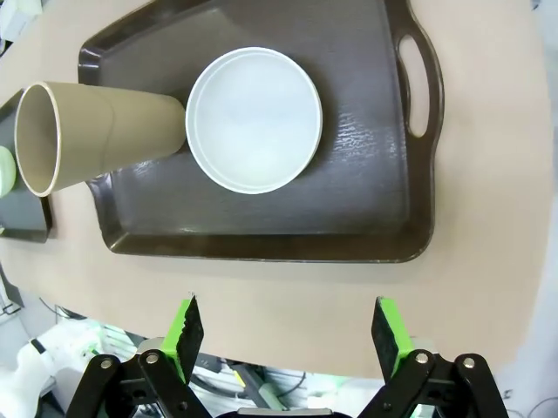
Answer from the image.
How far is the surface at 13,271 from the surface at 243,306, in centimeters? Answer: approximately 74.3 cm
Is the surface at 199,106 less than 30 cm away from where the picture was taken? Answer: yes
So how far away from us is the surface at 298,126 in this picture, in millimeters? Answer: approximately 260 mm
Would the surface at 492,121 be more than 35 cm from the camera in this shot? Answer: no
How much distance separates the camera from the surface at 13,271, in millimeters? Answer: approximately 637 mm
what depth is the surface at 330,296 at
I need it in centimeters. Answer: approximately 31.5 cm
